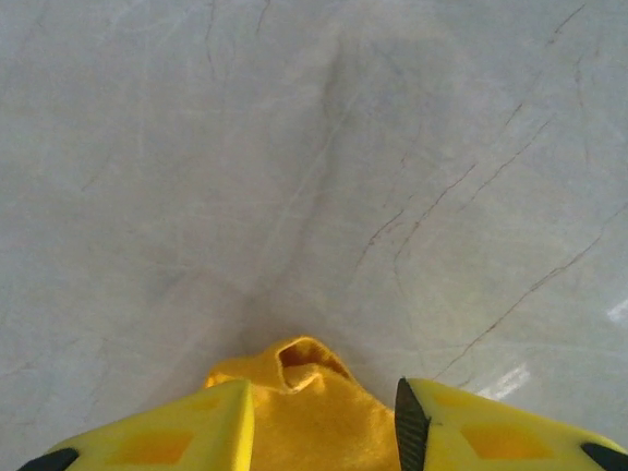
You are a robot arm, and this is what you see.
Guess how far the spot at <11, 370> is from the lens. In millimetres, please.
129mm.
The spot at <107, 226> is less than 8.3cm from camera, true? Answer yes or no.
No.
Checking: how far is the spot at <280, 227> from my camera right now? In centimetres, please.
10.4cm.
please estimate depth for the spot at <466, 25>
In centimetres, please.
8.6cm.
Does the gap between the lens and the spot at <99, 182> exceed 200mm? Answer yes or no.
No.
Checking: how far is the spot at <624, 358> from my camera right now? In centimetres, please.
10.2cm.
